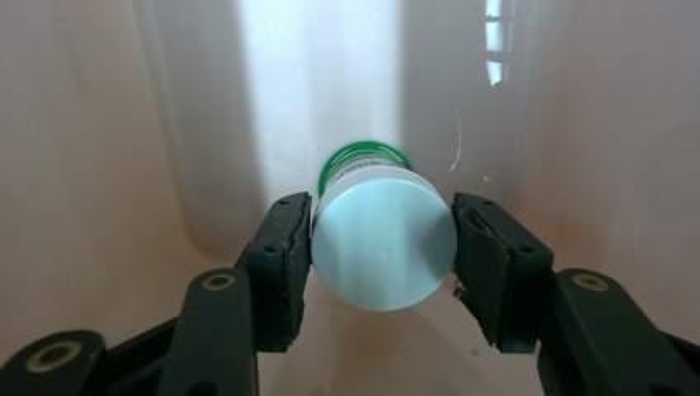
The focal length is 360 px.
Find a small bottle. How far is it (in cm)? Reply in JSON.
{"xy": [383, 248], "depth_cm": 8.5}
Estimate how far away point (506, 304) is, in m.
0.071
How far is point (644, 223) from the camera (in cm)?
16.0
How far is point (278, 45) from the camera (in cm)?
12.5
